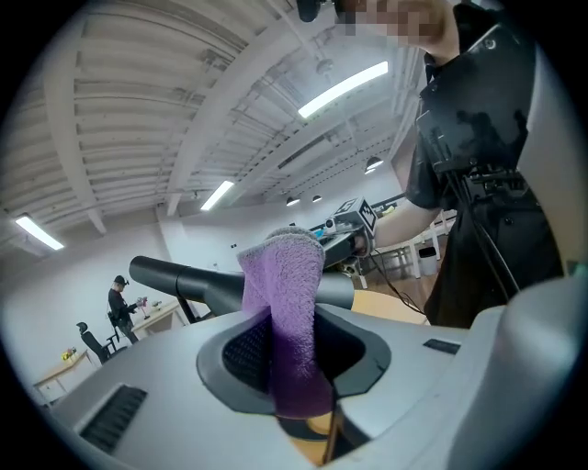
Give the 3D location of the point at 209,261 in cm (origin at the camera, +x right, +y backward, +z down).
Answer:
(-209.4, -318.4, 75.6)

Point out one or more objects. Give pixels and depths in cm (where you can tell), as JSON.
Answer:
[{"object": "cloth", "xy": [286, 304]}, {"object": "lamp", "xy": [185, 280], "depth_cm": 14.8}]

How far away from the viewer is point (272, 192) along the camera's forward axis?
15.922ft

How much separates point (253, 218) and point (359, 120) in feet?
14.18

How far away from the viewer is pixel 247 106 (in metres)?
1.47

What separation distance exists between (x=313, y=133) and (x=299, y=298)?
3.03m

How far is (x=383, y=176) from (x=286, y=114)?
4121 millimetres

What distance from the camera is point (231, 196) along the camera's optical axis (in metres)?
3.81

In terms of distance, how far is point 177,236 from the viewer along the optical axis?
2.67 m

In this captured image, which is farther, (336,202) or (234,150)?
(336,202)

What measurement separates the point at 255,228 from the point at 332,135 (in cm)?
368.6

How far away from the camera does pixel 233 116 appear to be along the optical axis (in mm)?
1529

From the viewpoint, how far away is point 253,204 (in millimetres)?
5043

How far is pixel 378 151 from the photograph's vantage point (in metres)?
4.03

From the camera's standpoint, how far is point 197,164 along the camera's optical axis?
209.2 cm

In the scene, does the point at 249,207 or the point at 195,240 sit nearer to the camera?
the point at 195,240

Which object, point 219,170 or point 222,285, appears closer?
point 222,285

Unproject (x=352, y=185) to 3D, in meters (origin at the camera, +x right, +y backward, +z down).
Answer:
(2.174, -4.708, -1.666)
